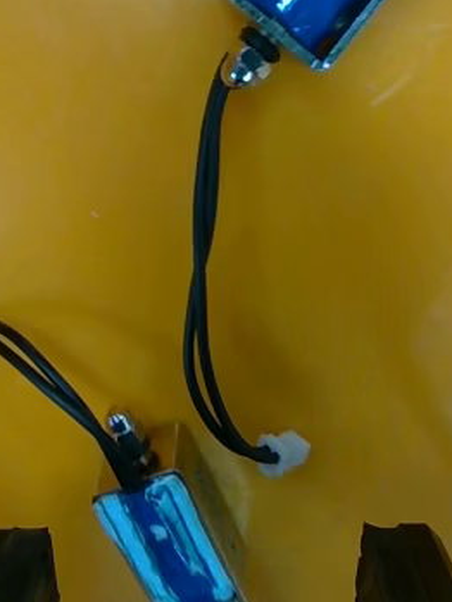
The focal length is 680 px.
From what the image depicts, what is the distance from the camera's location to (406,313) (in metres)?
0.110

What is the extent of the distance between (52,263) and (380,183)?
53 mm

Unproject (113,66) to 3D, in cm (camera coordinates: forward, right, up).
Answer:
(9.5, -1.6, 3.4)

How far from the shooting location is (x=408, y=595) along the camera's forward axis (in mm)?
91

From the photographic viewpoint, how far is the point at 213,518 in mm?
116

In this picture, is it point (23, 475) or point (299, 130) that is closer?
point (299, 130)

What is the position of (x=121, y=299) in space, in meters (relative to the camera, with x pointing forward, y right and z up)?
(0.110, -0.017, 0.000)

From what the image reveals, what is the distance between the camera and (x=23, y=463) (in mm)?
124

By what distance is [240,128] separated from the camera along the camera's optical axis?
0.323ft

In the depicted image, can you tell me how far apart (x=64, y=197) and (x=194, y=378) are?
0.113 ft

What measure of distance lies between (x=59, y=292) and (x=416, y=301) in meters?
0.057

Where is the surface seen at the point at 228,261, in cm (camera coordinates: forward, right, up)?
(10.7, 0.0, 0.6)

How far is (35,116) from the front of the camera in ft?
0.323

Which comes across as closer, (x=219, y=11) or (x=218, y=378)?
(x=219, y=11)

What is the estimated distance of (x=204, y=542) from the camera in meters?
0.112

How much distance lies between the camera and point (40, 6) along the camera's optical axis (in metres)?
0.092

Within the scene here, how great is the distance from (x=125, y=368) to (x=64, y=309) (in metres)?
0.014

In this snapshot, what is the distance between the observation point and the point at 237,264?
4.21 inches

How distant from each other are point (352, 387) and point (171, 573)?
4.2 cm
